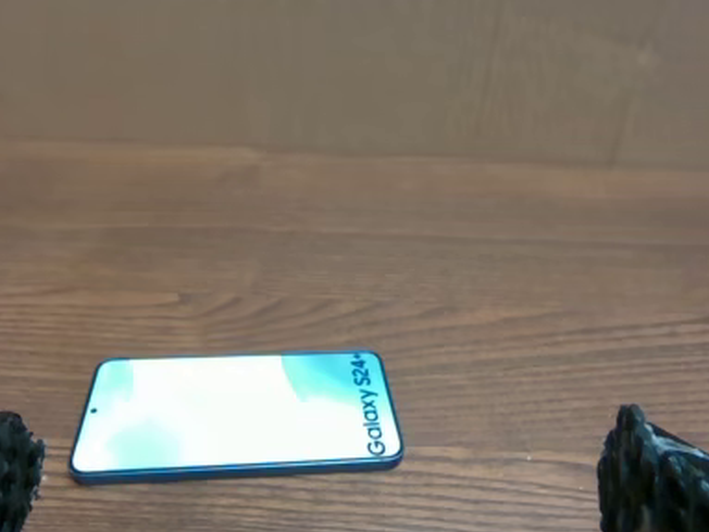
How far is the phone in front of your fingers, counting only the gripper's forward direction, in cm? 16.1 centimetres
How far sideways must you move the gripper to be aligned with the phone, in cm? 4.1 centimetres to the left
